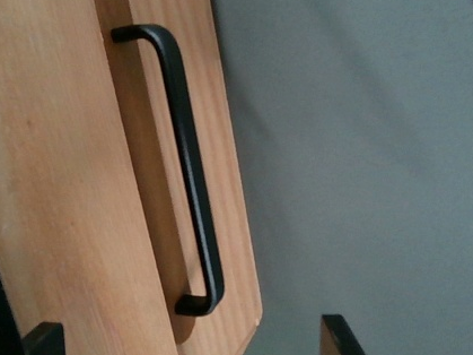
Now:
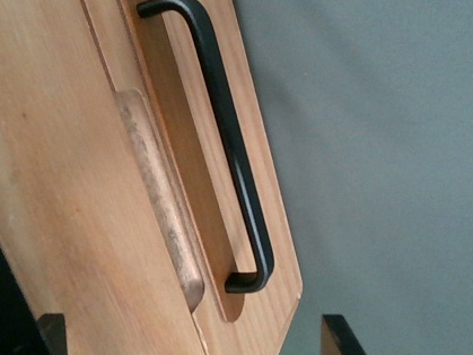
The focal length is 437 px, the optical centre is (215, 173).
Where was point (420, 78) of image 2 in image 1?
[388, 124]
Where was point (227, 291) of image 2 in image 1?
[177, 313]
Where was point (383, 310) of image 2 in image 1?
hidden
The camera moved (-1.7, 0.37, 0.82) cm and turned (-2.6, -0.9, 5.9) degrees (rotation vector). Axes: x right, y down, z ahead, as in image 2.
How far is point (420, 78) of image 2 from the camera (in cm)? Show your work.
Match in image 1: (388, 124)
Lens distortion: small
Without the rotation = (388, 124) rotated by (2.6, 0.9, -5.9) degrees = (390, 85)
Disparity in x = 390 - 420 = -30 px
Pixels from centre = 390 - 215 = 175 px
Depth = (focal length * move right - pixels from centre * move ahead) / disparity = (437 * (-1.7) - 175 * 0.82) / (-30) = (-742.9 - 143.5) / (-30) = -886.4 / (-30) = 29.5 cm
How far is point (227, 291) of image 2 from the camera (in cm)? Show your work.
Match in image 1: (177, 313)
Lens distortion: small
Without the rotation = (177, 313) rotated by (2.6, 0.9, -5.9) degrees = (198, 294)
Disparity in x = 198 - 227 = -29 px
Pixels from centre = 198 - 215 = -17 px
Depth = (focal length * move right - pixels from centre * move ahead) / disparity = (437 * (-1.7) - (-17) * 0.82) / (-29) = (-742.9 - (-13.94)) / (-29) = -728.96 / (-29) = 25.1 cm
